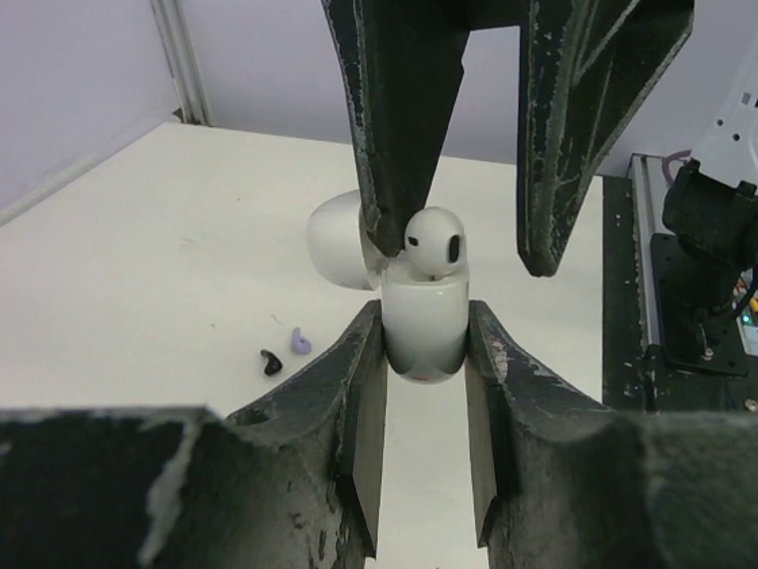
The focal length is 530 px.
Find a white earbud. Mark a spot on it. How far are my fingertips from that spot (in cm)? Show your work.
Where the fingertips would meet: pixel (426, 311), depth ≈ 14.9 cm
White earbud: pixel (433, 230), depth ≈ 11.5 cm
Forward = object depth − fingertip depth = 11.5 − 14.9 = -3.4 cm
Right of the fingertips ≈ 0.2 cm
Down from the fingertips ≈ -2.2 cm
Distance = √(forward² + right² + down²) = √((-3.4)² + 0.2² + (-2.2)²) = 4.1 cm
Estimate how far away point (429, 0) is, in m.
0.130
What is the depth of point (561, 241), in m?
0.107
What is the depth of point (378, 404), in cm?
11.3
